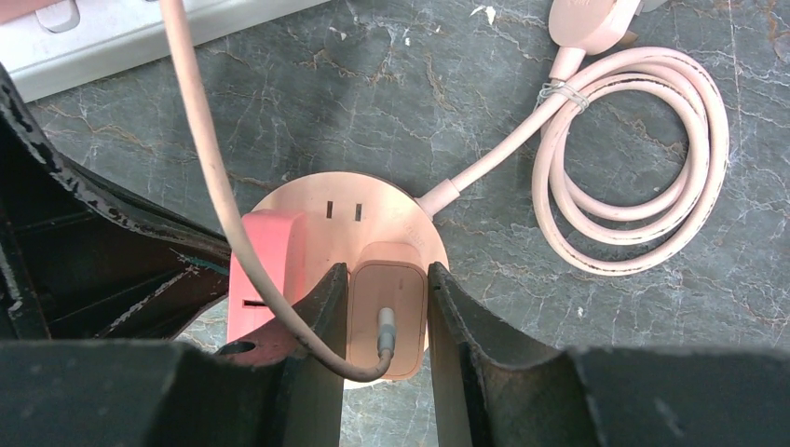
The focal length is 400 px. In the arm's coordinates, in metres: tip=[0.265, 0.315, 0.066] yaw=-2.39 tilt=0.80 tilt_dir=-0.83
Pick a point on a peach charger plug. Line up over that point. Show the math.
Peach charger plug: pixel (386, 306)
Where the gripper would land: (388, 270)
Gap right in the picture ≈ -0.001 m
Gap up in the picture ≈ -0.010 m
Picture right, in the arm's axes = (cos(yaw), sin(yaw)) = (cos(-2.39), sin(-2.39)) = (-0.731, -0.683)
Picture up, in the arm's axes = (-sin(yaw), cos(yaw)) = (0.683, -0.731)
Move = gap right × picture right + gap up × picture up = -0.001 × (-0.731, -0.683) + (-0.010) × (0.683, -0.731) = (-0.006, 0.008) m
New position = tip + move = (0.265, 0.315) + (-0.006, 0.008) = (0.259, 0.323) m
Distance to move = √((-0.006)² + 0.008²) = 0.010 m
Already lined up (within 0.02 m)? 0.010 < 0.02, so yes
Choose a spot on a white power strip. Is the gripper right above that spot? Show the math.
White power strip: pixel (139, 38)
Where the gripper would land: (388, 270)
Gap right in the picture ≈ -0.106 m
Gap up in the picture ≈ 0.094 m
Picture right, in the arm's axes = (cos(yaw), sin(yaw)) = (cos(-2.39), sin(-2.39)) = (-0.731, -0.683)
Picture up, in the arm's axes = (-sin(yaw), cos(yaw)) = (0.683, -0.731)
Move = gap right × picture right + gap up × picture up = -0.106 × (-0.731, -0.683) + 0.094 × (0.683, -0.731) = (0.142, 0.004) m
New position = tip + move = (0.265, 0.315) + (0.142, 0.004) = (0.407, 0.319) m
Distance to move = √(0.142² + 0.004²) = 0.142 m
Lined up (within 0.02 m)? 0.142 ≥ 0.02, so no
